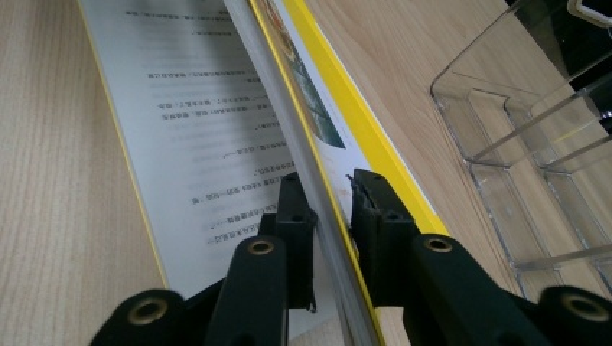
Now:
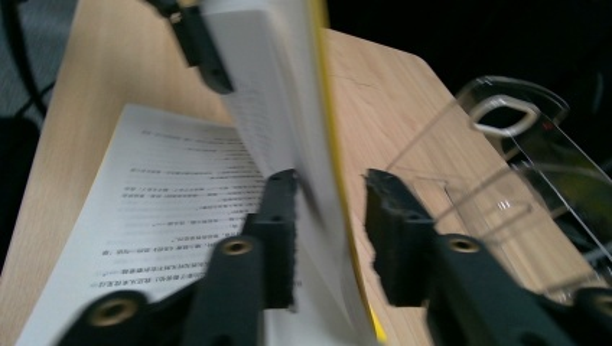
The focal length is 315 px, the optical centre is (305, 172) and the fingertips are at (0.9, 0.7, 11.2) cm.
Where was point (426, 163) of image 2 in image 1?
[481, 74]
